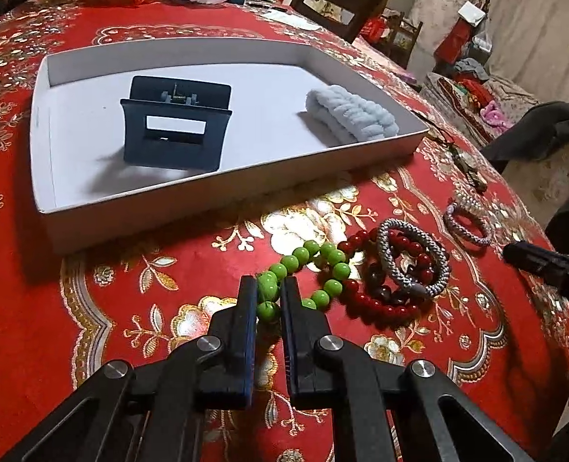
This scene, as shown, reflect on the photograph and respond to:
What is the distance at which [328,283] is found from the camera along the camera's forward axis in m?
0.153

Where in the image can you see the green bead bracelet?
[309,272]

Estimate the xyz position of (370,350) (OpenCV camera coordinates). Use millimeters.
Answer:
(46, 63, 144)

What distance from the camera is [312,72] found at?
1.207ft

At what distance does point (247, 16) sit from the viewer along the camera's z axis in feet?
1.751

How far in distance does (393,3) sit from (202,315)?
3971 mm

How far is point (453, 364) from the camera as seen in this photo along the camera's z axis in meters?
0.152

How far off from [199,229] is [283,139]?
0.372 ft

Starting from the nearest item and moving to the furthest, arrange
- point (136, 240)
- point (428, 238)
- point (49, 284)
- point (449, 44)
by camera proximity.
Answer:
point (49, 284) < point (136, 240) < point (428, 238) < point (449, 44)

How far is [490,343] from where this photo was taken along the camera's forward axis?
170mm

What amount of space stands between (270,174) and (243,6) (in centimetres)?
72.1

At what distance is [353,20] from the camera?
67.0 cm

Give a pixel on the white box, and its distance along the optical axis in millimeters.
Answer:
(221, 189), 155 millimeters

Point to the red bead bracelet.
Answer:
[372, 301]

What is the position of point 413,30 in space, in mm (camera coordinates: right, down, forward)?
(1533, -2258, 2644)

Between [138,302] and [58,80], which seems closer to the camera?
[138,302]

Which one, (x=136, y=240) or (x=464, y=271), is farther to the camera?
(x=464, y=271)

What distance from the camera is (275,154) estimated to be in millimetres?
217

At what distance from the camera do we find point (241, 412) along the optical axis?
0.108 meters

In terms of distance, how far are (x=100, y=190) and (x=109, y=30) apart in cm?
36.1
